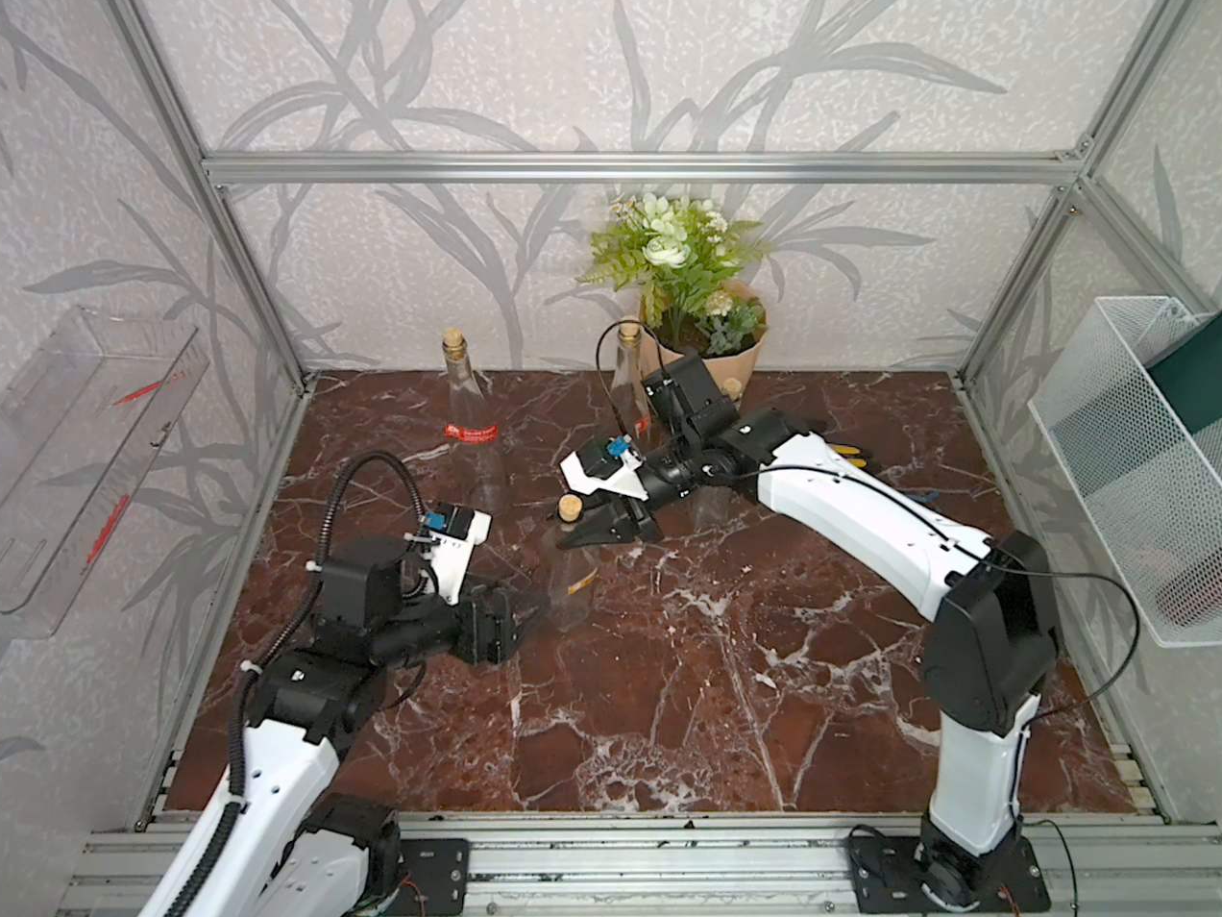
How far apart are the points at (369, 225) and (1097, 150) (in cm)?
100.6
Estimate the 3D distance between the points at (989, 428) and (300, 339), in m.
1.190
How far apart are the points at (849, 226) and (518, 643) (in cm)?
78.4
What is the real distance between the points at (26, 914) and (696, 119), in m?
1.159
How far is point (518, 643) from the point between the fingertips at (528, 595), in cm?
8.0
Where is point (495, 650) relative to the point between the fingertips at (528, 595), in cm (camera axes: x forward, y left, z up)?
-9.0, 2.2, -3.1
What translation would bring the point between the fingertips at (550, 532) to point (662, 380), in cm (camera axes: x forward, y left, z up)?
-5.2, -11.1, 15.3
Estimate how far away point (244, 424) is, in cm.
111.7
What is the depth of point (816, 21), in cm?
84.9
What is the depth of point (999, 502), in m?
1.074
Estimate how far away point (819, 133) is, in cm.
95.4
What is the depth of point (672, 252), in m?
0.955
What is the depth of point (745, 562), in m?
0.997
